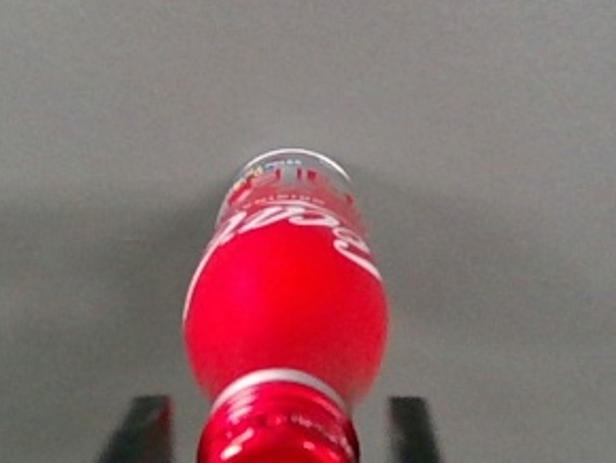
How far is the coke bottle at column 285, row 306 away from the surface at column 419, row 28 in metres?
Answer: 0.162
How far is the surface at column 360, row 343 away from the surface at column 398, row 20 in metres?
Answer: 0.158
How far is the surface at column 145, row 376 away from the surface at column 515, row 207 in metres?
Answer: 0.156
